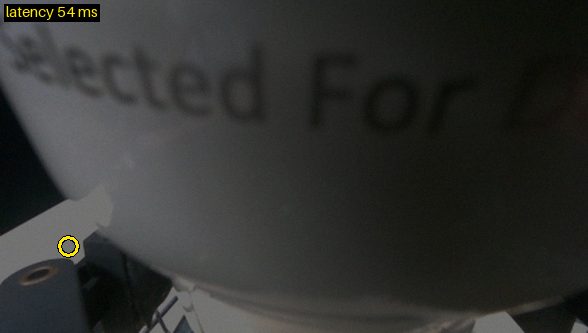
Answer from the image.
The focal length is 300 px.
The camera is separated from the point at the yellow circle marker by 366 millimetres.
